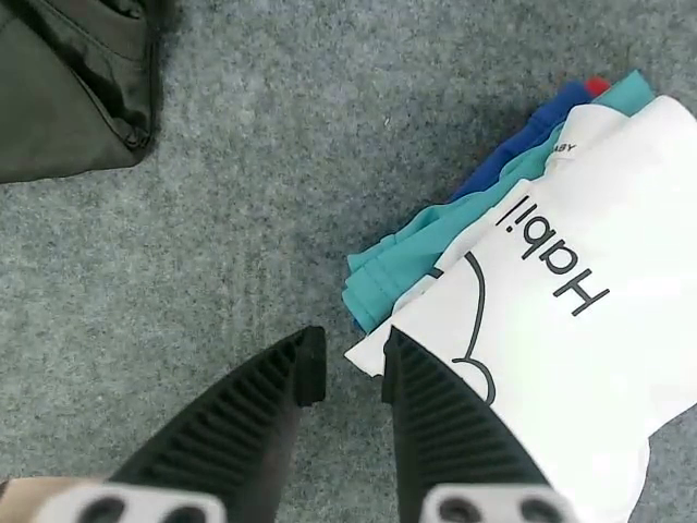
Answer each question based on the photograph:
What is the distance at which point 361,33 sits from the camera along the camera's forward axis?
0.818 ft

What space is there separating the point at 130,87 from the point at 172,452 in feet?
0.624

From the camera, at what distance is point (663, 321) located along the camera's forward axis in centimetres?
21.5

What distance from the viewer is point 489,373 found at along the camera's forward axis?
215 millimetres

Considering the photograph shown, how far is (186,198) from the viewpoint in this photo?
0.251m

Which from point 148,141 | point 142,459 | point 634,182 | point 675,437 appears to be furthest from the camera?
point 675,437

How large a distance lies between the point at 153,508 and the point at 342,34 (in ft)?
0.763

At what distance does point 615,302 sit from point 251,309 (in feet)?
0.582

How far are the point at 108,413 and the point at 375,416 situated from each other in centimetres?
14.2

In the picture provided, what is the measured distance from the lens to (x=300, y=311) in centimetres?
26.8

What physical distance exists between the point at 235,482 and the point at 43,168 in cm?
20.8

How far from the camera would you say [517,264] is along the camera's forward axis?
215 millimetres

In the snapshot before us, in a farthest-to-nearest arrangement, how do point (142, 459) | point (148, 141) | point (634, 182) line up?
1. point (148, 141)
2. point (634, 182)
3. point (142, 459)

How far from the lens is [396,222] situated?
0.268 metres

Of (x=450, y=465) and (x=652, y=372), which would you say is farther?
(x=652, y=372)

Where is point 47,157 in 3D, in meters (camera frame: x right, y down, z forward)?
(-0.142, -0.048, 0.225)

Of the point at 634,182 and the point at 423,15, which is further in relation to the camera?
the point at 423,15

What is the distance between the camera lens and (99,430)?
0.257 metres

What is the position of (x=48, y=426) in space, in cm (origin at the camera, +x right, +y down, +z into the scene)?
(-16.2, 8.5, 25.6)

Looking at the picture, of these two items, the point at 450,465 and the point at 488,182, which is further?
the point at 488,182

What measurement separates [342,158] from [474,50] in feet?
0.291

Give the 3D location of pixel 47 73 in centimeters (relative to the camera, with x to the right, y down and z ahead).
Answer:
(-13.4, -8.1, 21.0)

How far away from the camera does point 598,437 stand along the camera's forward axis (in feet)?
0.716
